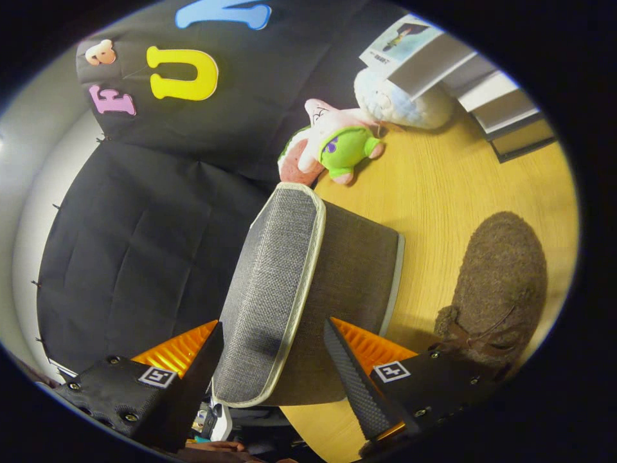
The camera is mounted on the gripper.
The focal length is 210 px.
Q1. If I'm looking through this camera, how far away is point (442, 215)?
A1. 212 mm

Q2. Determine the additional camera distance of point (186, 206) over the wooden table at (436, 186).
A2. 738 mm

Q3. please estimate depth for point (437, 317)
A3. 166 mm

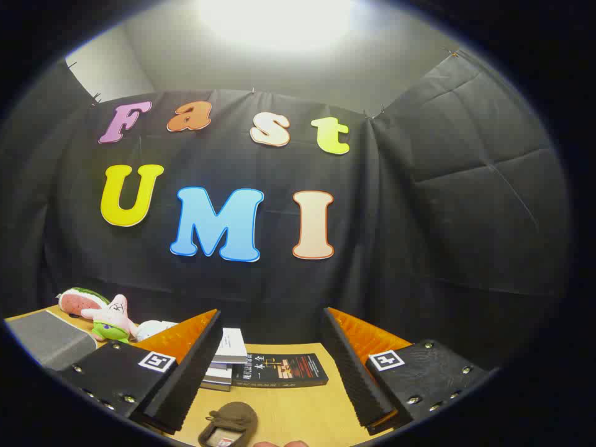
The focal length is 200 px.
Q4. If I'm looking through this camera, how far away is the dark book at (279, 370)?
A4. 434 mm

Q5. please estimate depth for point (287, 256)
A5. 803 mm

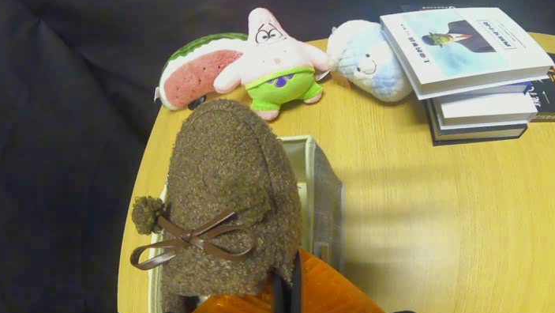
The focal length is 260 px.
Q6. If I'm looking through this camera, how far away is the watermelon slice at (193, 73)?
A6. 526 mm

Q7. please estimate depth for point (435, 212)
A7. 322 mm

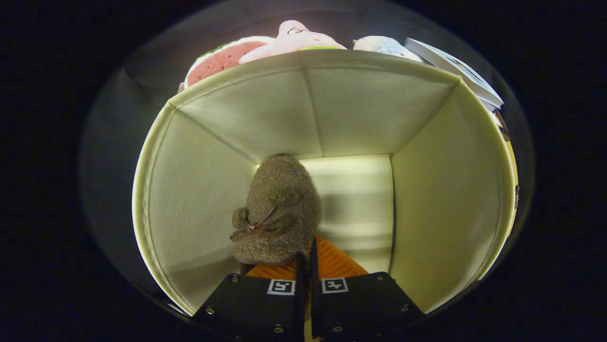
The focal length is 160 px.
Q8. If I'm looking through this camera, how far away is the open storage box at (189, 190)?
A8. 93 mm

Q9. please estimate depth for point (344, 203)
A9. 197 mm

